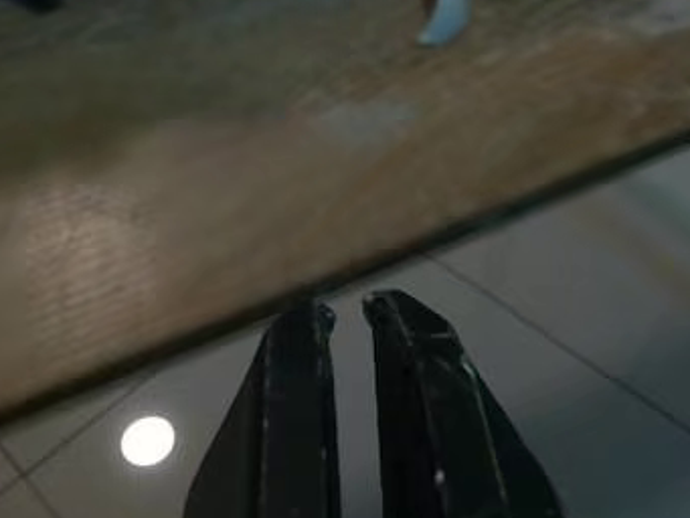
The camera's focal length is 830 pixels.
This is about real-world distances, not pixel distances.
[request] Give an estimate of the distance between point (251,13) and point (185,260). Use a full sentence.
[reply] Point (185,260) lies at a distance from point (251,13) of about 10.9 centimeters.
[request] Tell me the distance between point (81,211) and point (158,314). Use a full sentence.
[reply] The 3D distance between point (81,211) and point (158,314) comes to 4.2 centimeters.
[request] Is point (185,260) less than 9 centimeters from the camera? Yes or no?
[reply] no
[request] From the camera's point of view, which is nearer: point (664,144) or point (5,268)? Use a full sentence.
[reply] Between point (664,144) and point (5,268), the one closer to the camera is point (5,268).
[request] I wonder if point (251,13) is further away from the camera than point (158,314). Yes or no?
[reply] yes
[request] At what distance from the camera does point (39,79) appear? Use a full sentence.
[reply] From the viewpoint of this photo, point (39,79) is 24.9 centimeters away.
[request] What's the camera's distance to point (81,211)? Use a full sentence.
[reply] Point (81,211) lies at roughly 21.5 centimeters from the camera.
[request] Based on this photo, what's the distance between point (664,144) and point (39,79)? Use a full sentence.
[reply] The Euclidean distance from point (664,144) to point (39,79) measures 18.8 centimeters.
